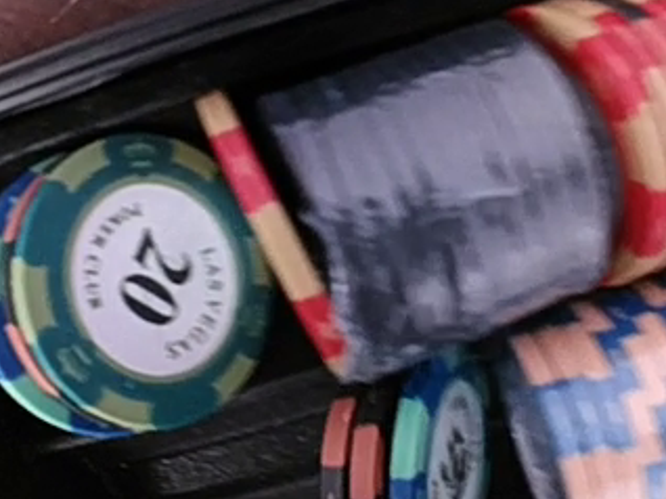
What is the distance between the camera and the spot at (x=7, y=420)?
10.0 cm
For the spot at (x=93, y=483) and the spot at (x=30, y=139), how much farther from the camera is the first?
3.2 cm
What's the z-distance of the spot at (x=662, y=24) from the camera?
7.4 cm
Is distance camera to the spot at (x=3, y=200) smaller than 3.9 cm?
no
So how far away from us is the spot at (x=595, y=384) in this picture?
8.8 cm
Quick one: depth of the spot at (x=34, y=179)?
8.7 cm
